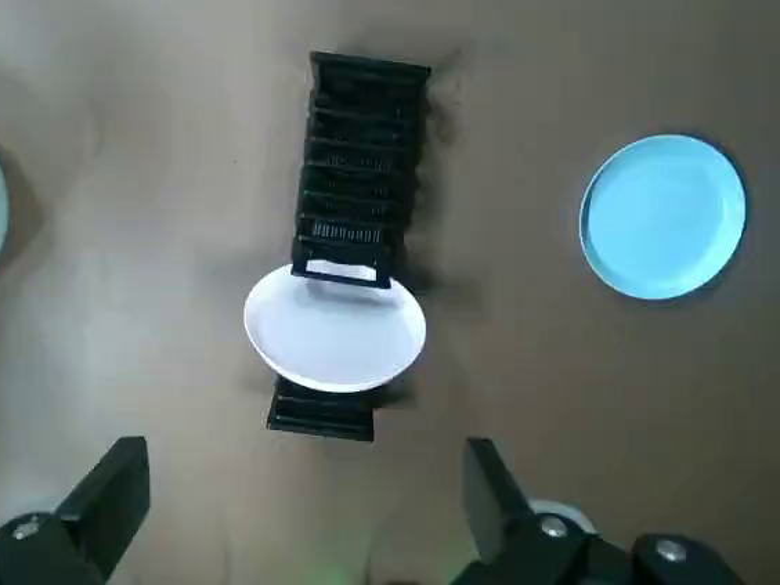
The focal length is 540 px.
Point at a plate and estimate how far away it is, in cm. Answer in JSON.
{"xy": [664, 203], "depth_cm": 60.5}
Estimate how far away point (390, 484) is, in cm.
67.8
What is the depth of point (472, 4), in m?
0.58
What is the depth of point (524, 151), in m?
0.60
